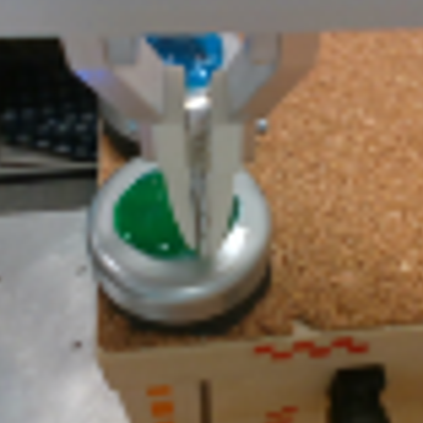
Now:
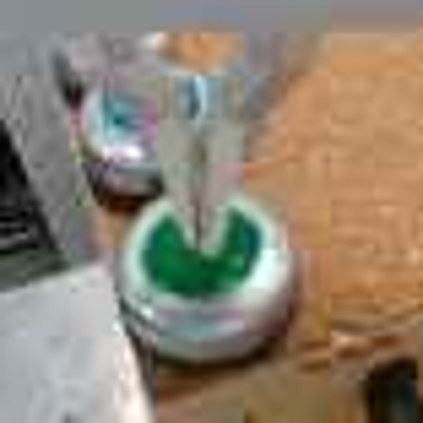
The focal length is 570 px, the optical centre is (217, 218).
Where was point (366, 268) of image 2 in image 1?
[348, 267]
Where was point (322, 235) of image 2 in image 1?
[316, 225]
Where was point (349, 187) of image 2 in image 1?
[360, 182]
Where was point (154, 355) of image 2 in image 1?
[111, 305]
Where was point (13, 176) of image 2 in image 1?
[88, 105]
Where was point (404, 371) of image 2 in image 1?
[371, 378]
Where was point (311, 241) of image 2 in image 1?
[303, 228]
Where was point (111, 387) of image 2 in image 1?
hidden
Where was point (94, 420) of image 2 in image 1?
hidden
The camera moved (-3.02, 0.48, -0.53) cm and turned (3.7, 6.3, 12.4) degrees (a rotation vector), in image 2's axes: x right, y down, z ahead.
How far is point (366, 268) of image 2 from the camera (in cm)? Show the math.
In image 1: (348, 267)
Lens distortion: small
Without the rotation = (348, 267) rotated by (-3.7, -6.3, -12.4) degrees = (296, 280)
Parallax in x = 296 - 366 = -70 px
Pixels from centre = 296 - 217 = 79 px
Depth = (focal length * move right - pixels from centre * move ahead) / parallax = (570 * (-3.02) - 79 * (-0.53)) / (-70) = (-1721.4 - (-41.87)) / (-70) = -1679.53 / (-70) = 24.0 cm
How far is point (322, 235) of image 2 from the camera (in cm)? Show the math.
In image 1: (316, 225)
Lens distortion: small
Without the rotation = (316, 225) rotated by (-3.7, -6.3, -12.4) degrees = (256, 247)
Parallax in x = 256 - 322 = -66 px
Pixels from centre = 256 - 217 = 39 px
Depth = (focal length * move right - pixels from centre * move ahead) / parallax = (570 * (-3.02) - 39 * (-0.53)) / (-66) = (-1721.4 - (-20.67)) / (-66) = -1700.73 / (-66) = 25.8 cm
